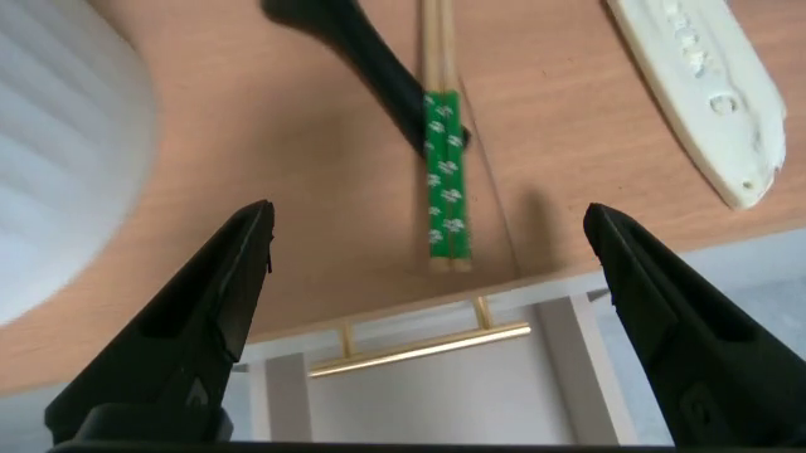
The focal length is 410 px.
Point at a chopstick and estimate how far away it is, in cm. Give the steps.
Pixel: (448, 237)
Edges: (427, 136), (461, 135)
Size in pixels = √((461 − 427)² + (136 − 135)²) = 34 px
True size ≈ 1.4 cm
Depth = focal length × true size / size in pixels = 410 × 1.4 / 34 = 16.9 cm
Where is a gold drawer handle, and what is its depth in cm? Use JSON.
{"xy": [357, 360], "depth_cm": 28.3}
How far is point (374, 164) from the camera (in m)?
0.181
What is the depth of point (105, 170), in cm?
17.1
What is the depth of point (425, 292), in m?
0.162
